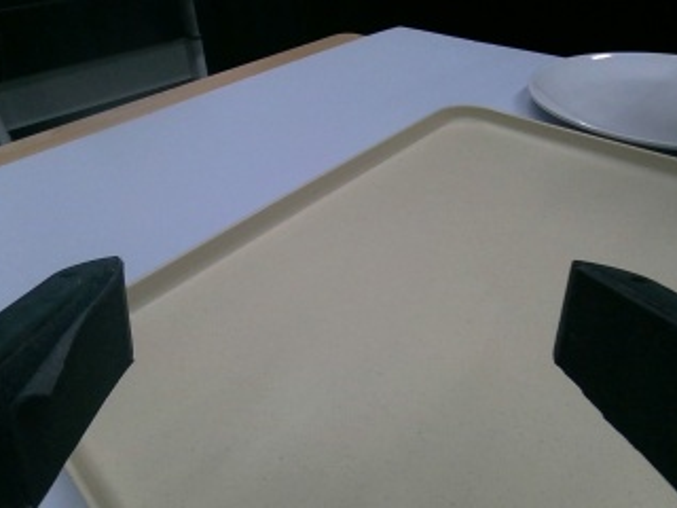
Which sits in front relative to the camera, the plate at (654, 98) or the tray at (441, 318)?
Closer: the tray

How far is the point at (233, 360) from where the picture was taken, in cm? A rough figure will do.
It's about 21 cm away.

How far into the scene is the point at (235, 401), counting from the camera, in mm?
Looks like 191 mm.

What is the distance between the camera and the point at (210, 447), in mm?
That's 175 mm.

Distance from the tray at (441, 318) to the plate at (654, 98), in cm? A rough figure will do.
Close to 34 cm.

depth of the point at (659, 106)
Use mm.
I'd estimate 413 mm.

